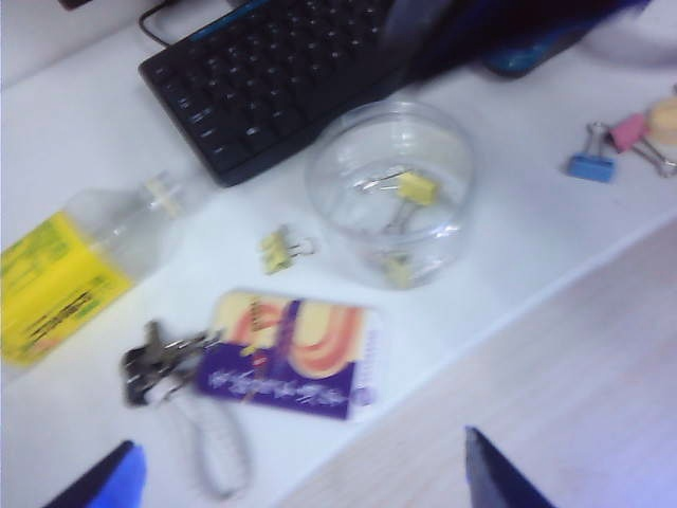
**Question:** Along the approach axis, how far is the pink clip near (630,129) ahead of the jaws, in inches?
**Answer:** 10.3 in

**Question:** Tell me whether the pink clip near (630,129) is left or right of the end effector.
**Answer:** right

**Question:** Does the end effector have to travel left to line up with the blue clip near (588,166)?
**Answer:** nope

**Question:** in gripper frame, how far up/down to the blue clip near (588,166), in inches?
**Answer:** 0.9 in down

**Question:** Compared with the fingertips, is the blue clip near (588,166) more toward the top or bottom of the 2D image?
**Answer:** top

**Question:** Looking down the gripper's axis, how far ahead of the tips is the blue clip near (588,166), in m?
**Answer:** 0.243 m

